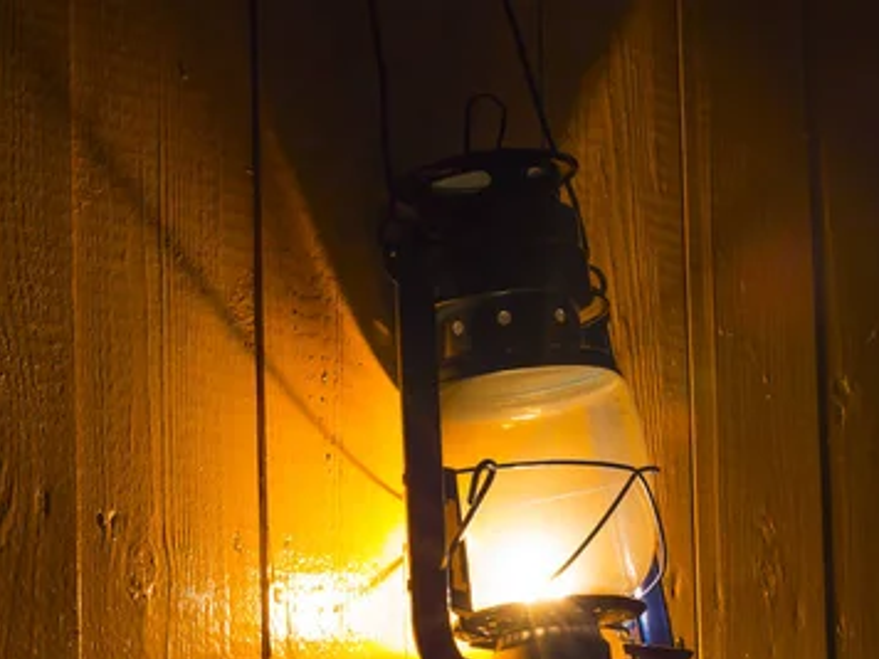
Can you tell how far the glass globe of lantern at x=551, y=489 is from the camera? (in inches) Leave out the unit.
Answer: 32.7
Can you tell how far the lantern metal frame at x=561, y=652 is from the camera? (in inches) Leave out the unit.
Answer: 31.7
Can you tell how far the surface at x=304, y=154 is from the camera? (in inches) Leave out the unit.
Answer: 35.0
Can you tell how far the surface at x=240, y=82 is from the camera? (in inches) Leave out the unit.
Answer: 34.4
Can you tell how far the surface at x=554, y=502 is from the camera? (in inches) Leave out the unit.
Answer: 32.7
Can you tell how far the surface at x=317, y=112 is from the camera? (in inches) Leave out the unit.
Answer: 35.3
